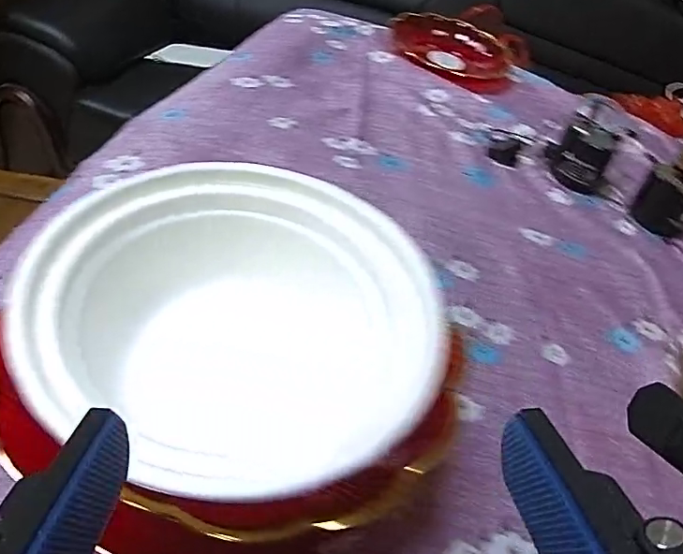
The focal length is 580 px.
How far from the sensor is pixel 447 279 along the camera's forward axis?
0.39 m

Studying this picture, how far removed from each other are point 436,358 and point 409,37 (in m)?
0.63

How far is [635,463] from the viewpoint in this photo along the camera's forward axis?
30.6cm

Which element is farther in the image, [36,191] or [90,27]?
[90,27]

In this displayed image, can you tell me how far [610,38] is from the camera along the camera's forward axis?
1.40m

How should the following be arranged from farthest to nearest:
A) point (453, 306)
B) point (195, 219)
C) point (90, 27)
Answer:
point (90, 27), point (453, 306), point (195, 219)

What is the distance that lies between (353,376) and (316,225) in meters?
0.07

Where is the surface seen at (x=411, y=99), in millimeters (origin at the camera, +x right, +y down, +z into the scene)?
(77, -190, 597)

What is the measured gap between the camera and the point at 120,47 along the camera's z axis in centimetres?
124.0

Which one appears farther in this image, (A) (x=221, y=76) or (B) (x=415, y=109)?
(B) (x=415, y=109)

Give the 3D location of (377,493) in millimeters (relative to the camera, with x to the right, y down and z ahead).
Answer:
(12, 72, 182)

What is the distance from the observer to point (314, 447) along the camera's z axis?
0.17 metres

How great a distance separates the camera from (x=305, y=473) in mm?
154

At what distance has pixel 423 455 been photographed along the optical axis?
0.20 metres

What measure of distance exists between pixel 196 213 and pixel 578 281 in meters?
0.31

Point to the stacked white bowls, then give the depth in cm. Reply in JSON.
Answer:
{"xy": [230, 317], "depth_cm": 23.8}

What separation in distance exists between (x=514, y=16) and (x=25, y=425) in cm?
155.3

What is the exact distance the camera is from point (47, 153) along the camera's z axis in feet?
4.18
